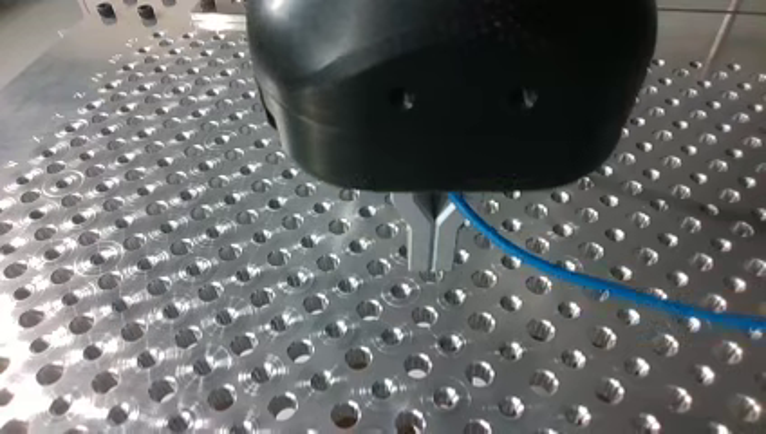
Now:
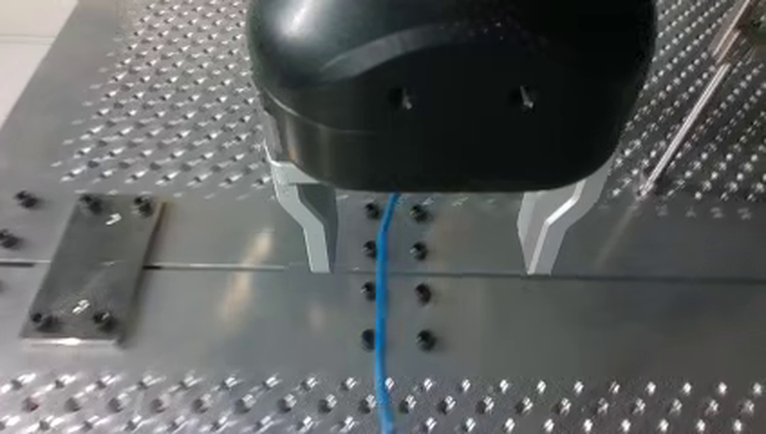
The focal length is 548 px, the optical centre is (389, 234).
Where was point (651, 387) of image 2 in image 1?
[734, 67]
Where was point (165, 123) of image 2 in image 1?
out of view
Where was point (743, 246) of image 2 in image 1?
out of view
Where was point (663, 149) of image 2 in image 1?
out of view
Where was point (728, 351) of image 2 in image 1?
out of view
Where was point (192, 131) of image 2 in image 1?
out of view
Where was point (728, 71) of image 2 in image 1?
out of view
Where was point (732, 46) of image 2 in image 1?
out of view
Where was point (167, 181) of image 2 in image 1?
out of view
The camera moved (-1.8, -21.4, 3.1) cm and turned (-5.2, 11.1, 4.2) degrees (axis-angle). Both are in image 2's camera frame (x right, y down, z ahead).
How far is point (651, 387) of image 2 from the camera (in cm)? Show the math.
Same point in image 1: (734, 67)
Lens distortion: small
With the camera's turn undone = (734, 67) rotated by (5.2, -11.1, -4.2) degrees = (595, 10)
Disparity in y = 10 - 387 = -377 px
Pixels from centre = 10 - 234 = -224 px
Depth = (focal length * move down - pixels from centre * move ahead) / disparity = (548 * (-21.4) - (-224) * 3.1) / (-377) = (-11727.2 - (-694.4)) / (-377) = -11032.8 / (-377) = 29.3 cm
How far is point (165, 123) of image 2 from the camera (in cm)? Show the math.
Same point in image 1: out of view, so can't triangulate
Depth by eye ≈ 39.1 cm
